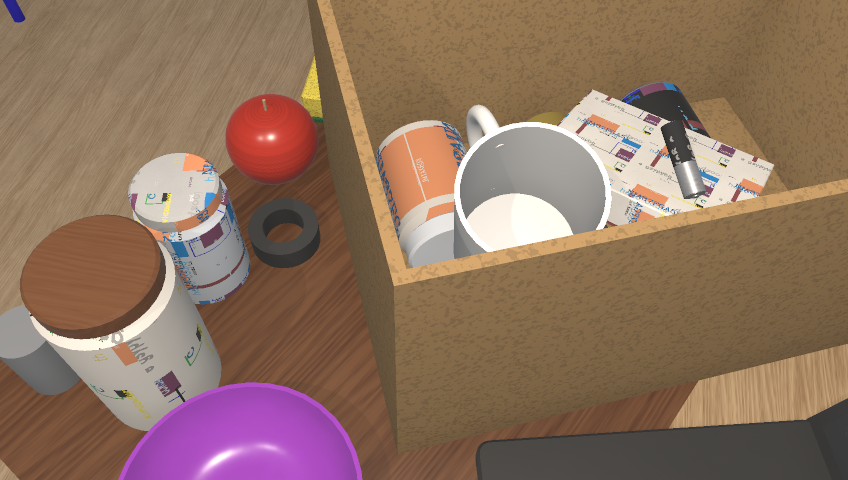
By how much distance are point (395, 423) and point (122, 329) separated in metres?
0.169

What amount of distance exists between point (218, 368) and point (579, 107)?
0.319 meters

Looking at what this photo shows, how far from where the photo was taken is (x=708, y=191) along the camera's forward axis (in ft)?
1.555

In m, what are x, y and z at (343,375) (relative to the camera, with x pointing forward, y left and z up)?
(0.510, 0.057, -0.096)

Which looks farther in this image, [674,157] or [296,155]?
[296,155]

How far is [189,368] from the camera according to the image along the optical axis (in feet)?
1.458

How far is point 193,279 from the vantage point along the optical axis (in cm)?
50.3

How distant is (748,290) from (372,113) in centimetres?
31.0

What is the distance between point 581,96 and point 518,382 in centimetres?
29.6

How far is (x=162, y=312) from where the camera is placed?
391 millimetres

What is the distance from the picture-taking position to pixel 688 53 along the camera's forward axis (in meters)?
0.610

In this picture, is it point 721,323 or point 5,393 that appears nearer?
point 721,323

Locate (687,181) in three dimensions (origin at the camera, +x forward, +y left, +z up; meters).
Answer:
(0.456, -0.167, 0.037)

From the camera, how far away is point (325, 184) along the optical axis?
0.607 m

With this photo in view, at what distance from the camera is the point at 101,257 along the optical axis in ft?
1.264

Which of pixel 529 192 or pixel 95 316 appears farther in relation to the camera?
pixel 529 192

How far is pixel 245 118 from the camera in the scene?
21.95 inches
